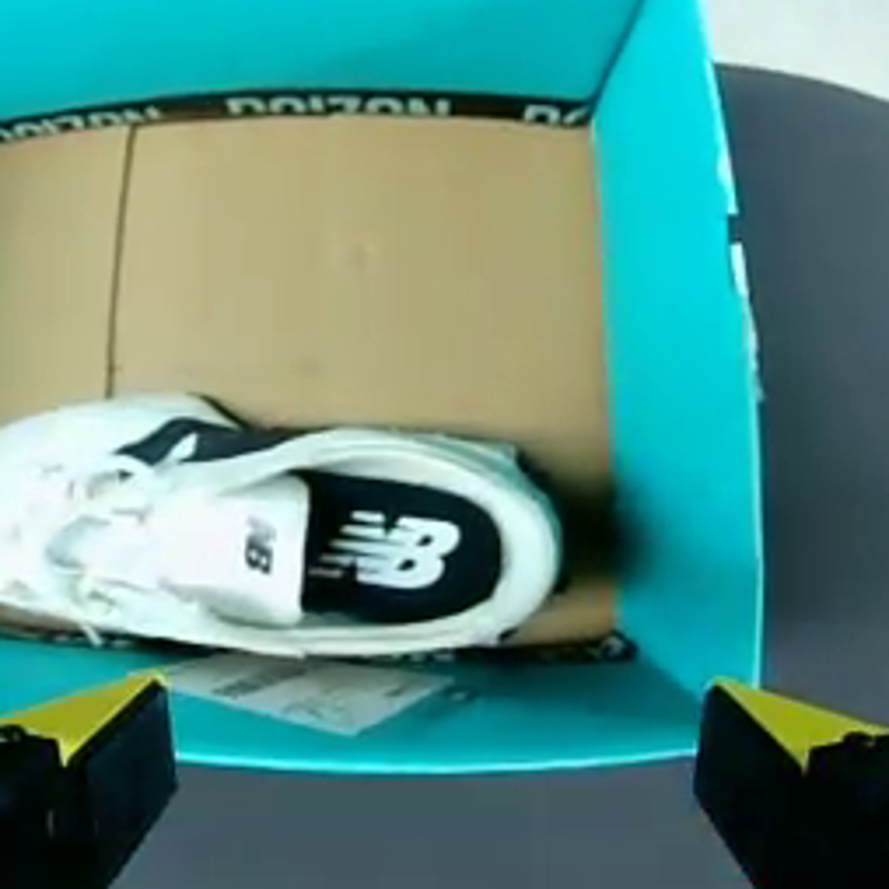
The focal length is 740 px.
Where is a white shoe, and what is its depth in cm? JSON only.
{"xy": [141, 516], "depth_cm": 26.6}
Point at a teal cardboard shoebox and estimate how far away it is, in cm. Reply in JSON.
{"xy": [306, 173], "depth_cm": 36.3}
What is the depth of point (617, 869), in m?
0.345
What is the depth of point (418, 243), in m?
0.362
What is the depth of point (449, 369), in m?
0.358
